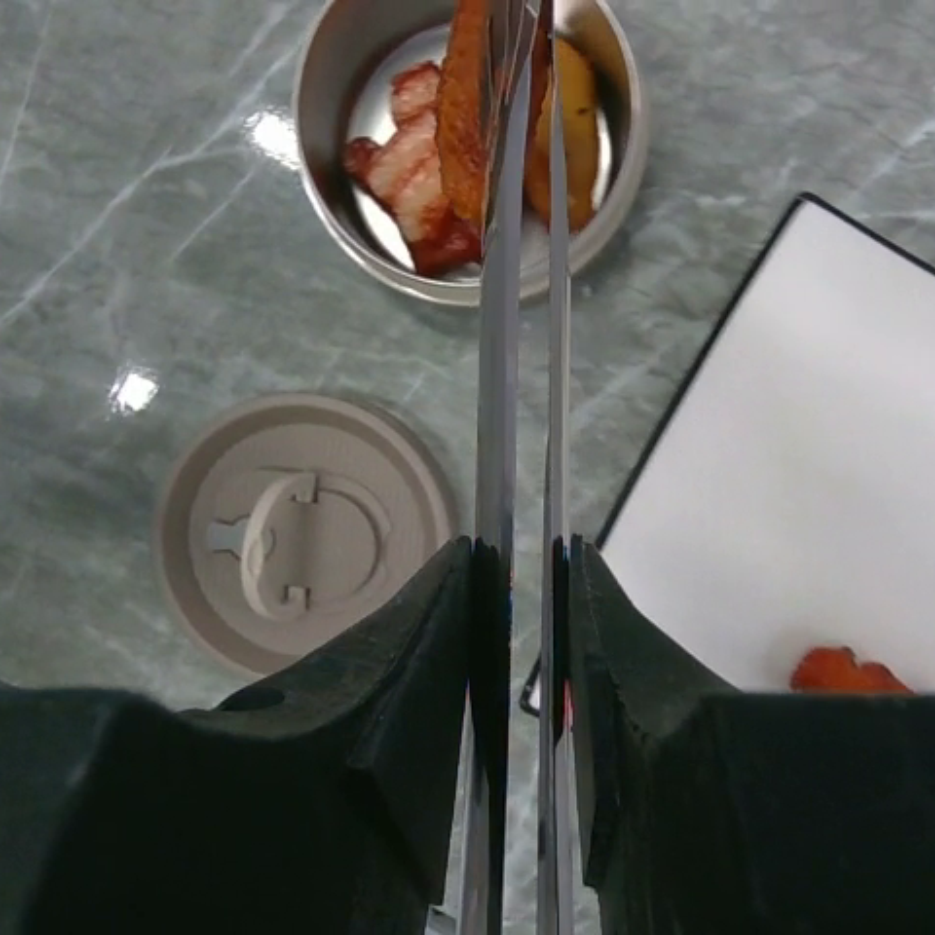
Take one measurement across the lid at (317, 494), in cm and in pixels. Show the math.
True span ≈ 11.4 cm
Opposite edges: (185, 627), (393, 419)
Apparent span = √((393 - 185)² + (627 - 419)²) = 294 px
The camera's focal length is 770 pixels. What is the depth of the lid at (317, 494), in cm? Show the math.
Depth = focal length × true span / apparent span = 770 × 11.4 / 294 = 29.9 cm
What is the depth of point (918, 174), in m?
0.291
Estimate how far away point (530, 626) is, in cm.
30.8
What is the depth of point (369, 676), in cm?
8.3
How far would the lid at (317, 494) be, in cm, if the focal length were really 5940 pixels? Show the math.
Depth = focal length × true span / apparent span = 5940 × 11.4 / 294 = 230.3 cm
